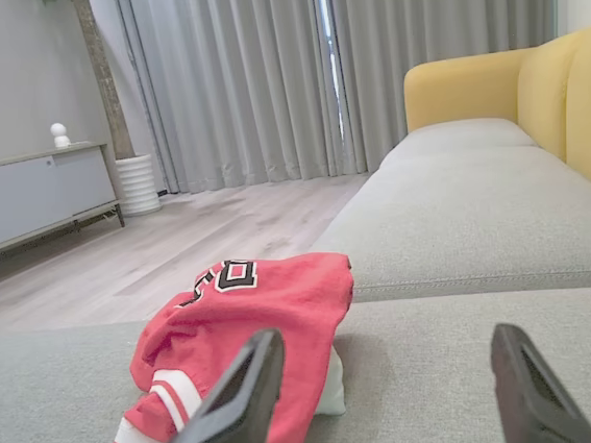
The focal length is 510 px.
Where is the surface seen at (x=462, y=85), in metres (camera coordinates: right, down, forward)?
(0.885, -0.719, 2.752)

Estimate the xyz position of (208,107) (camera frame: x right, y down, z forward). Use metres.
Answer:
(-0.628, -0.833, 4.177)

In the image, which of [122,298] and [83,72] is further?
[83,72]

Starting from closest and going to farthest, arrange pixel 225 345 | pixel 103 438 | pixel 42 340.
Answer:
1. pixel 225 345
2. pixel 103 438
3. pixel 42 340

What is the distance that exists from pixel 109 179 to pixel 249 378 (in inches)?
132.59

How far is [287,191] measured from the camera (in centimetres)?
360.8

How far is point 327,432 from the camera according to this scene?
11.66 inches

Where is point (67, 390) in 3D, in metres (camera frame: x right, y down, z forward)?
(-0.183, 0.137, 0.428)

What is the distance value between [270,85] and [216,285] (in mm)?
3812

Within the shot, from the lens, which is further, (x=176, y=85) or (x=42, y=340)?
(x=176, y=85)

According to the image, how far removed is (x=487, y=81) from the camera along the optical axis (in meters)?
2.69

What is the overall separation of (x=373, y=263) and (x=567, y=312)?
0.33m

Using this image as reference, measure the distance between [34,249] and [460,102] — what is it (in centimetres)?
246.7

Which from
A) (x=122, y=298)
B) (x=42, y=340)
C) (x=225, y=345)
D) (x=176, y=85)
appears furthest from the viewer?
(x=176, y=85)

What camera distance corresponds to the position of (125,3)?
414.7 cm

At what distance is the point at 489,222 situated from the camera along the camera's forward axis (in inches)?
29.12

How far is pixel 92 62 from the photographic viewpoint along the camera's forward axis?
356.6cm

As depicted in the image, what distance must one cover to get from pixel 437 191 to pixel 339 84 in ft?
9.87

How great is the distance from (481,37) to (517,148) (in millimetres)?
2350

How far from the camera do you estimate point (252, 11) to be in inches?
154.15

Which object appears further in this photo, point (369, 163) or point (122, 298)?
point (369, 163)

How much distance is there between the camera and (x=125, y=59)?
415.8 centimetres

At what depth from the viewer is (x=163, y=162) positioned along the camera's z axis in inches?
172.20
